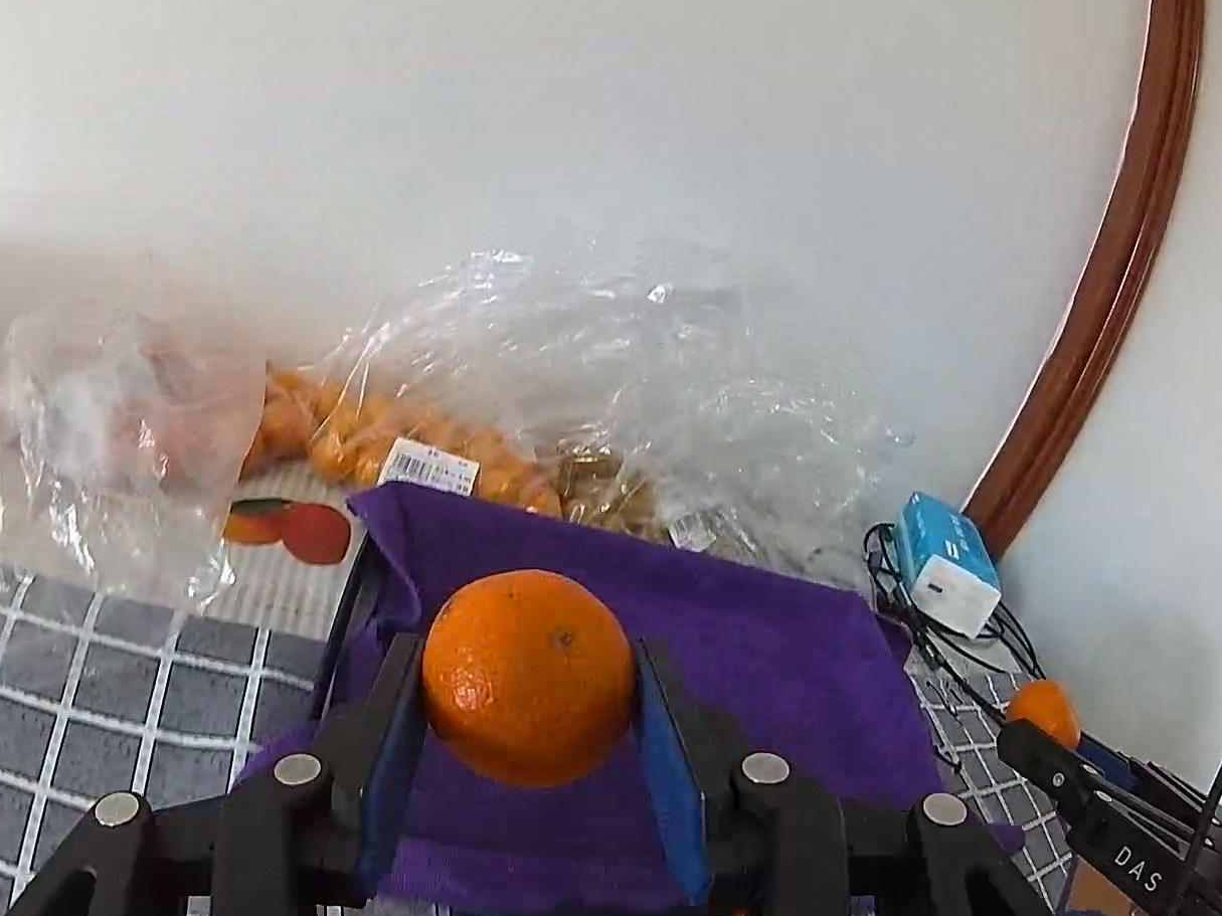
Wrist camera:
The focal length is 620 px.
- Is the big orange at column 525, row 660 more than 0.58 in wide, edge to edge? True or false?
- true
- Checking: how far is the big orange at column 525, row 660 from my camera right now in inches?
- 3.9 in
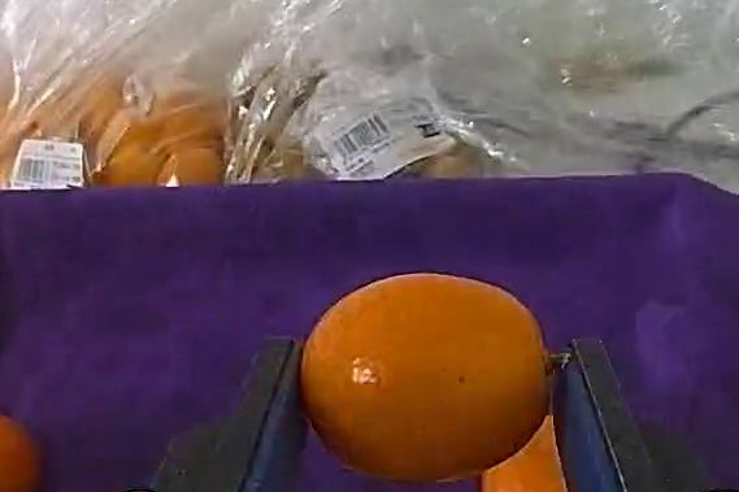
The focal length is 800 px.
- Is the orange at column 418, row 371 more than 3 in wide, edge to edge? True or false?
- false
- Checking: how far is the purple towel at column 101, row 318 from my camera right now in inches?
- 12.3 in
